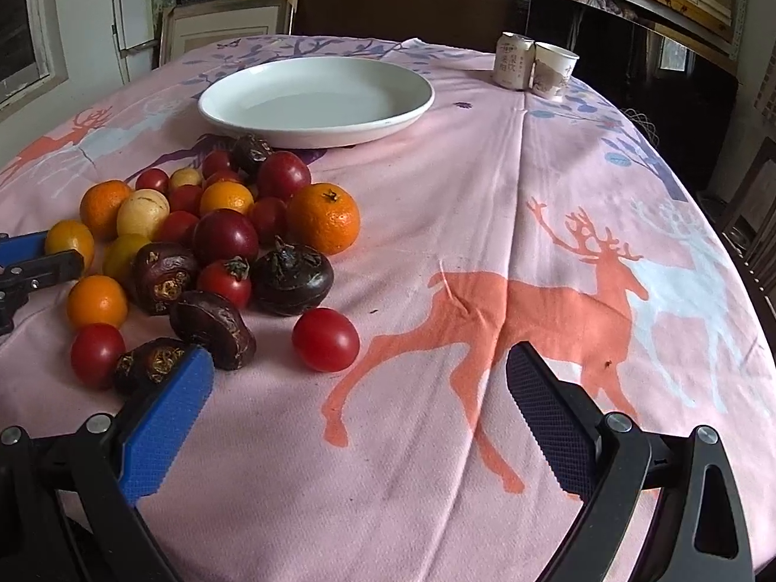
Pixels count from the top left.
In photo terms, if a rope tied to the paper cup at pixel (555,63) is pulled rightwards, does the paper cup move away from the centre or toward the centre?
away from the centre
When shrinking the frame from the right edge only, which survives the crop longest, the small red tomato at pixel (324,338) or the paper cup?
the small red tomato
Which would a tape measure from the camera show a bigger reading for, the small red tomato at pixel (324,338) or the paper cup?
the paper cup
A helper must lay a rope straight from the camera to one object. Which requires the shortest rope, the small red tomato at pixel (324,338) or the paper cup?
the small red tomato
